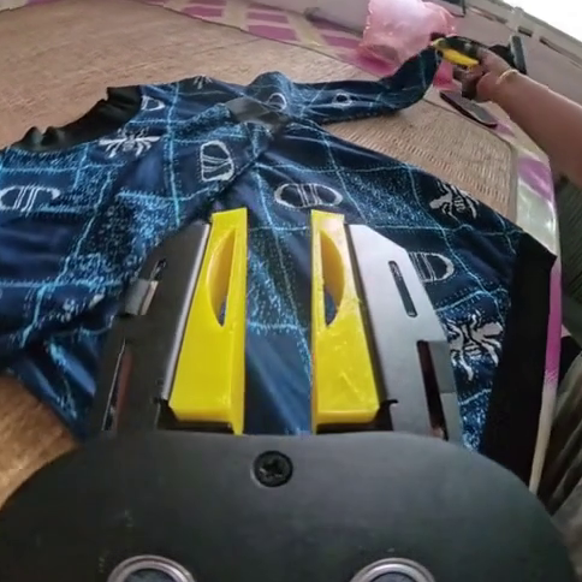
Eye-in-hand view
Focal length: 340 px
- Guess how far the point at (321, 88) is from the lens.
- 0.919 metres
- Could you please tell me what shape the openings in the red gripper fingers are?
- The fingers are yellow, with curved openings.
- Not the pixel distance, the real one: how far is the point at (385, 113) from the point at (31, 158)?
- 0.987 metres
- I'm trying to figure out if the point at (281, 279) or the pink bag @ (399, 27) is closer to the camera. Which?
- The point at (281, 279)
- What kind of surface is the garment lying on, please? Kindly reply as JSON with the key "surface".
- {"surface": "brown woven-looking surface with a pink and white patterned border"}
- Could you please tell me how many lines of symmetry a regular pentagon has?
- A regular pentagon has five lines of symmetry.
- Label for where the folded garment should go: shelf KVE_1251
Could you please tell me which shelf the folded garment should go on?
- The folded garment should go on shelf KVE_1251.
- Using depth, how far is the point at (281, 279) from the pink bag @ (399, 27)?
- 1.575 metres
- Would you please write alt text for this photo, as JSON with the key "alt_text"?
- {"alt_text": "A gripper points at a patterned long-sleeved garment spread out flat, while a person's hand holds another device near the end of a sleeve."}
